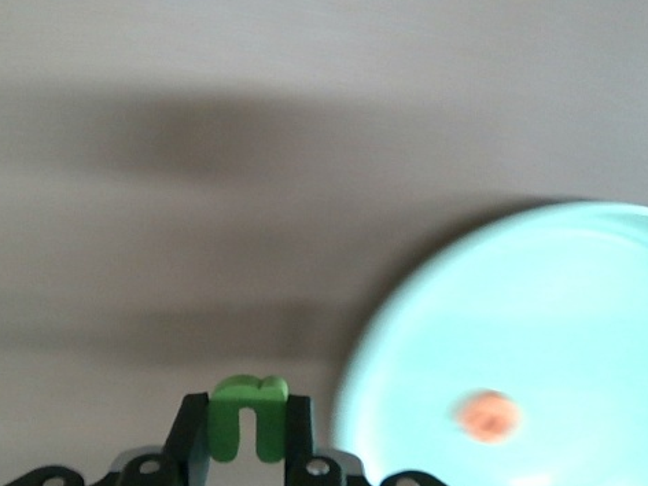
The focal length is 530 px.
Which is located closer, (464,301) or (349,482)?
(349,482)

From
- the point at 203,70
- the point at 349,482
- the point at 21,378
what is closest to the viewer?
the point at 349,482

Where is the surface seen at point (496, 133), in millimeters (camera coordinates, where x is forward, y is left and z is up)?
(227, -72, 46)

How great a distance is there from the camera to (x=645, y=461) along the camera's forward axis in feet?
0.910

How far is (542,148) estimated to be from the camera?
0.232 meters

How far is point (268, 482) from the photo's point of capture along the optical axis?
263mm

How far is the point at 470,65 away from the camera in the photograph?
0.711 feet

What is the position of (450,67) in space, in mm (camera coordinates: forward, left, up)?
(216, -51, 70)

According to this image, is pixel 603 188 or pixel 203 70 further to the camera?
pixel 603 188

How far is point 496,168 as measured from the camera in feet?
0.758

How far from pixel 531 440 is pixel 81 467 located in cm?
22.0

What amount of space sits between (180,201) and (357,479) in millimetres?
135

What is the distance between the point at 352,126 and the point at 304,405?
116 mm

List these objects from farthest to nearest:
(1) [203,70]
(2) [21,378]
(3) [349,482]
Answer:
(2) [21,378]
(1) [203,70]
(3) [349,482]

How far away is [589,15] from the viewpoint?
8.59 inches

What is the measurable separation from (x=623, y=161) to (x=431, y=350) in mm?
118

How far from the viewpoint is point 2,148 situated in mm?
198

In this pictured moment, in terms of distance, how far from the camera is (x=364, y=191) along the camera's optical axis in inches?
8.87

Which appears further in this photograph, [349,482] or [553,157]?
[553,157]

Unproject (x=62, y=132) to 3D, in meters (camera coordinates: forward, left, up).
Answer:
(0.200, 0.103, 0.043)

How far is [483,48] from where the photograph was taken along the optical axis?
0.707ft

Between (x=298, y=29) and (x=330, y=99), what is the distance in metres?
0.029
